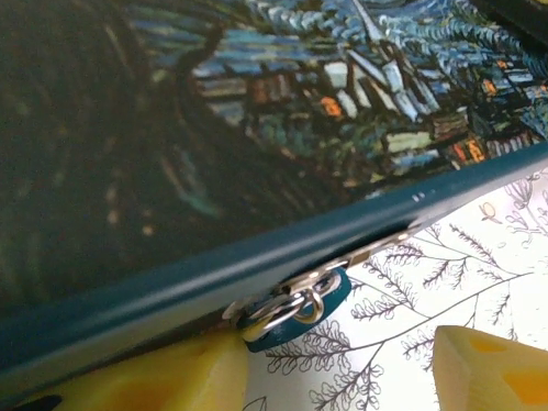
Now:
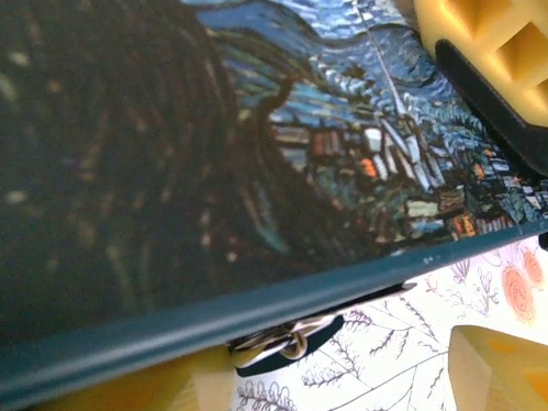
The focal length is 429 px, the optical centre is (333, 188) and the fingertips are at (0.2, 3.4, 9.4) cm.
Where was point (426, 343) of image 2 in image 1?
[487, 271]
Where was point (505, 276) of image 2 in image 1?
out of view
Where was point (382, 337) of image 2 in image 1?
[436, 268]
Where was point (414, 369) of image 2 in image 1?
[475, 297]
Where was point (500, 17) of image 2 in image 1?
out of view
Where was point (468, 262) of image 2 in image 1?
[529, 186]
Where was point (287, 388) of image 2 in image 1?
[336, 322]
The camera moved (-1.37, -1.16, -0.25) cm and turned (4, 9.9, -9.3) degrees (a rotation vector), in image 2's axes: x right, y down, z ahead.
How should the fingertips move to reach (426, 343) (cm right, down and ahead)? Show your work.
In image 1: (487, 271)
Lens distortion: small
Corrected for the turn = (487, 271) rotated by (-4, -9.9, 9.3) degrees = (393, 316)
Parallax in x = 393 − 426 = -33 px
Pixels from centre = 393 − 333 = 60 px
Depth = (focal length × move right − pixels from centre × move ahead) ÷ parallax = (429 × (-1.37) − 60 × (-0.25)) ÷ (-33) = (-587.73 − (-15)) ÷ (-33) = -572.73 ÷ (-33) = 17.4 cm
Right of the camera = (x − centre x) × depth ÷ focal length = (426 − 333) × 17.4 ÷ 429 = 3.8 cm
Down from the camera = (y − centre y) × depth ÷ focal length = (343 − 188) × 17.4 ÷ 429 = 6.3 cm
Offset = (right, down, depth) − fingertips = (3.8, 6.3, 17.4) − (0.2, 3.4, 9.4) = (3.6, 2.9, 8.0) cm
Between the fingers? no
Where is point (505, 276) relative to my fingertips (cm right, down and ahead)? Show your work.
In image 1: out of view, so can't triangulate
Depth ≈ 24.8 cm
Right of the camera = (x − centre x) × depth ÷ focal length = (505 − 333) × 24.8 ÷ 429 = 9.9 cm
Down from the camera = (y − centre y) × depth ÷ focal length = (276 − 188) × 24.8 ÷ 429 = 5.1 cm
Offset = (right, down, depth) − fingertips = (9.9, 5.1, 24.8) − (0.2, 3.4, 9.4) = (9.7, 1.7, 15.4) cm
Between the fingers? no
